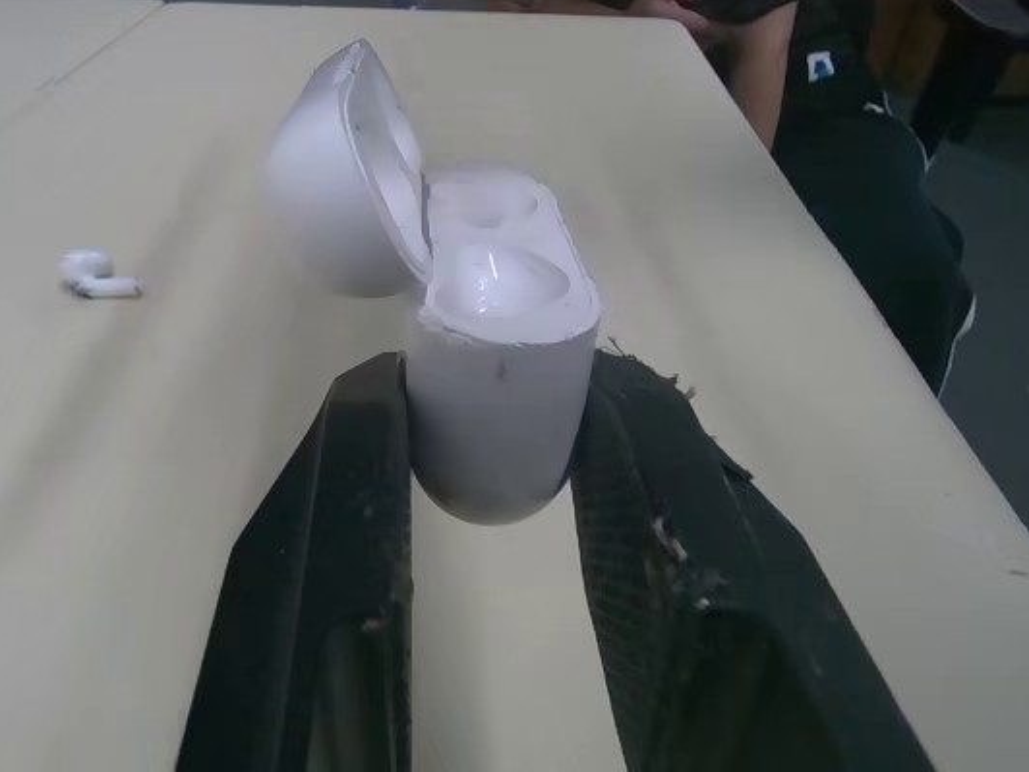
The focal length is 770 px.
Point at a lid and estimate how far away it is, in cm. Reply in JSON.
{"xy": [345, 182], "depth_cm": 7.6}
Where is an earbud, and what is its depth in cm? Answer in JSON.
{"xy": [88, 269], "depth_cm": 25.7}
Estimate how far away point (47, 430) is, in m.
0.209
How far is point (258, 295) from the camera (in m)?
0.264
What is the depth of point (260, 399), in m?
0.223
